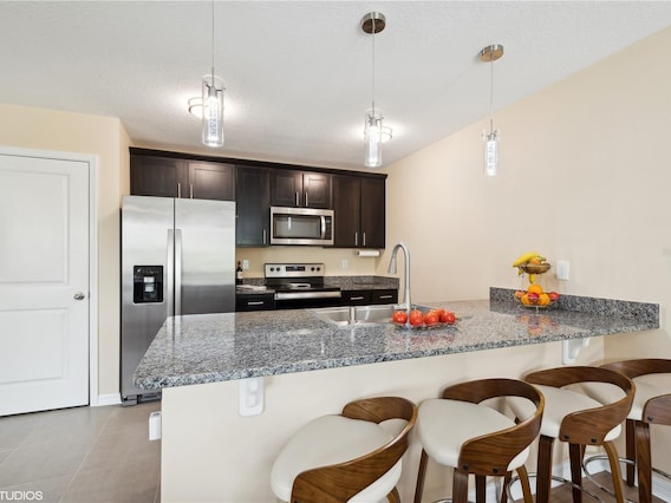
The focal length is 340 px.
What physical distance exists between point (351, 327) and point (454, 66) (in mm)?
1659

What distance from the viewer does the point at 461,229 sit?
303 centimetres

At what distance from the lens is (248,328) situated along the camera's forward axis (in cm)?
148

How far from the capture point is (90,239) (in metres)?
2.70

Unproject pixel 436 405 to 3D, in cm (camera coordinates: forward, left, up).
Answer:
(136, -40, -62)

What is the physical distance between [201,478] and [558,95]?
2838 millimetres

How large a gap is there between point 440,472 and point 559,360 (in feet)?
2.84

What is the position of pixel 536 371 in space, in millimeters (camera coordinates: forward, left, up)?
(1694, -994, -594)

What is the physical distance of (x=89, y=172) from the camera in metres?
2.70

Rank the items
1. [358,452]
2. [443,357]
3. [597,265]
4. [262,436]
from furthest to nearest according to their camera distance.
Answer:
[597,265] > [443,357] > [262,436] > [358,452]

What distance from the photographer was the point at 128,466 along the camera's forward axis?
75.8 inches

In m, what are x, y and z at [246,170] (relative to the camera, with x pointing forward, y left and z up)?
(3.68, 0.99, 0.89)

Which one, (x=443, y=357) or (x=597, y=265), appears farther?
(x=597, y=265)

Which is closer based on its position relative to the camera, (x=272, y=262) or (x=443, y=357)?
(x=443, y=357)

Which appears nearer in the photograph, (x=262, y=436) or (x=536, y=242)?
(x=262, y=436)

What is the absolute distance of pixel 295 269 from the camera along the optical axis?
13.4ft

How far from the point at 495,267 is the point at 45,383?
12.0ft

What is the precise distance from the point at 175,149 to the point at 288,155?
122 cm

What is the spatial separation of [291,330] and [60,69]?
2158mm

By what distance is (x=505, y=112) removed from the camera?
2601mm

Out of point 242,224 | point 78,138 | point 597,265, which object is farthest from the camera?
point 242,224

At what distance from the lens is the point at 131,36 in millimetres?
1719

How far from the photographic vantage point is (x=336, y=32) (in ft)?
5.64
